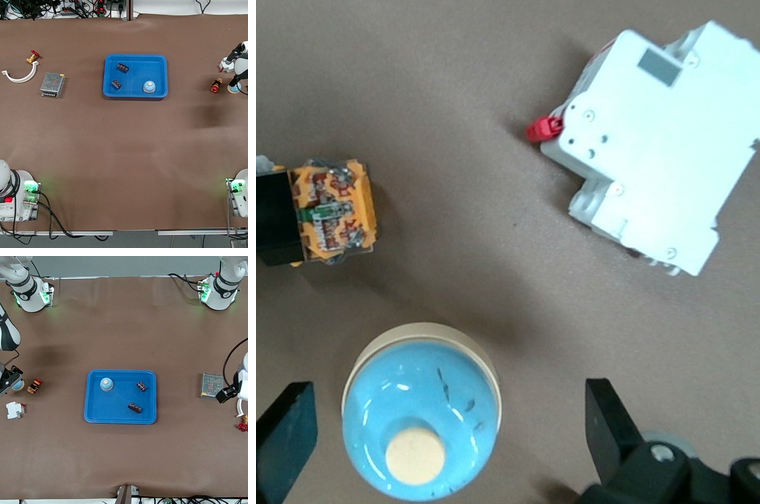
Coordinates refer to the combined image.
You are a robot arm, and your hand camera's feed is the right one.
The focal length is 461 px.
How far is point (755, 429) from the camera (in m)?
0.20
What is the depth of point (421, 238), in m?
0.19
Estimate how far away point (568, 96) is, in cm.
18.3
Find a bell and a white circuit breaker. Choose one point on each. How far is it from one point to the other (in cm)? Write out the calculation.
Bell: pixel (421, 421), depth ≈ 15.5 cm
White circuit breaker: pixel (676, 145), depth ≈ 15.2 cm
Offset across the image ≈ 12.7 cm
Depth offset = 15.5 - 15.2 = 0.3 cm
Straight-line distance = √(offset across the image² + depth offset²) = √(12.7² + 0.3²) = 12.7 cm
